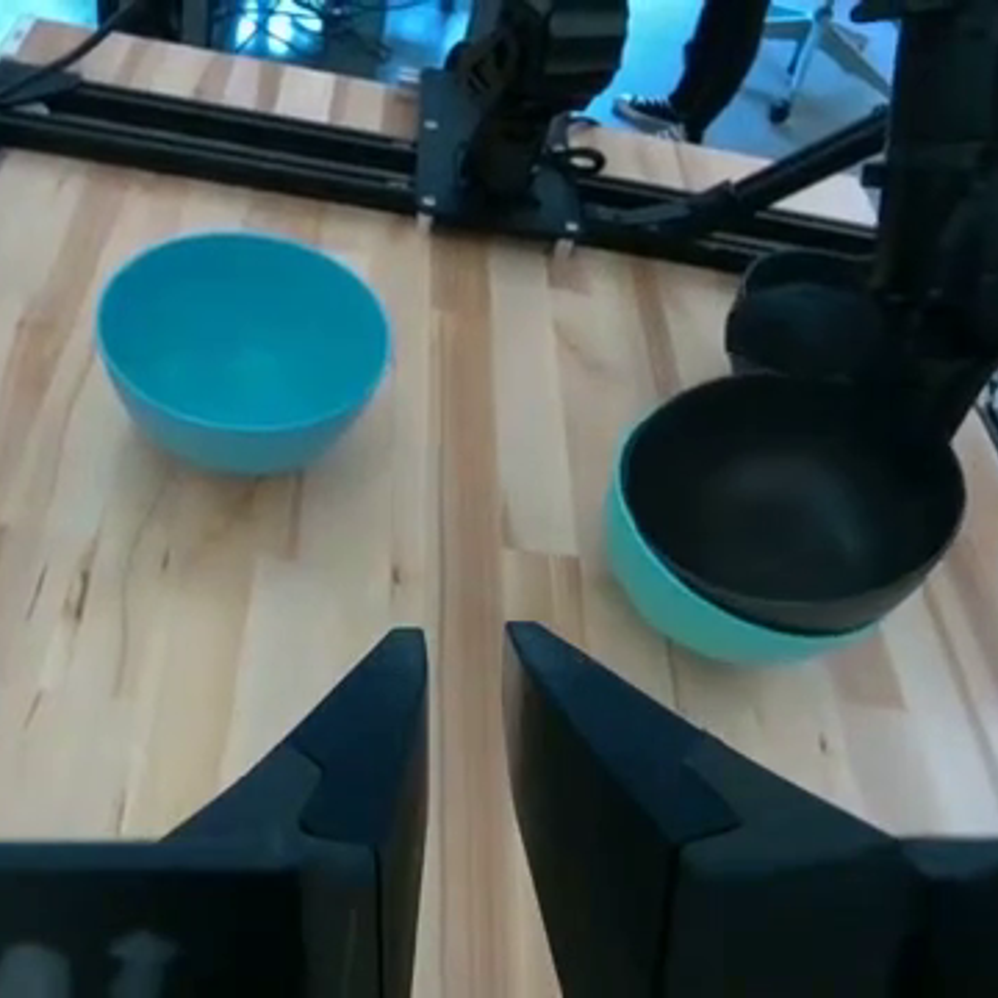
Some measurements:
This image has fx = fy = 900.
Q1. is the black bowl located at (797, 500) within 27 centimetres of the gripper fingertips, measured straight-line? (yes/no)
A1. no

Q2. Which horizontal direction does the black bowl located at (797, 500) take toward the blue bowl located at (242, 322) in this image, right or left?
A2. left

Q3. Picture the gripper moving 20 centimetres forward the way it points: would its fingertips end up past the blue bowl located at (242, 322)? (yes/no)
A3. no

